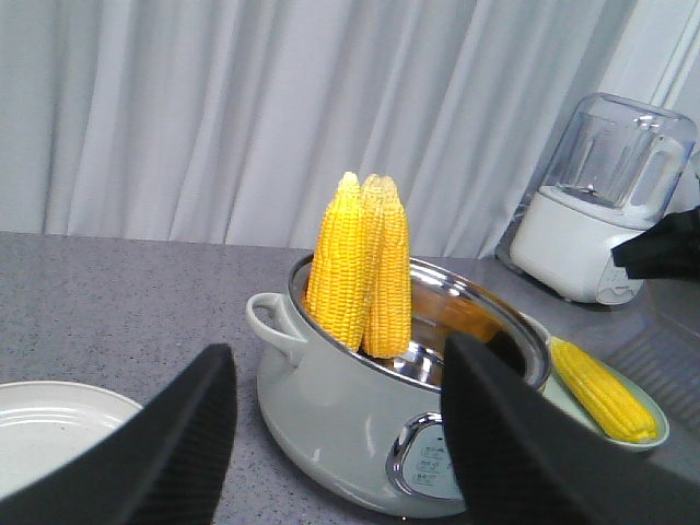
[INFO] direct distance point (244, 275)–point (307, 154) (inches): 8.2
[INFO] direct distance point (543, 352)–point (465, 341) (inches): 15.9
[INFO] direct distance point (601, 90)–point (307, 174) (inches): 23.4
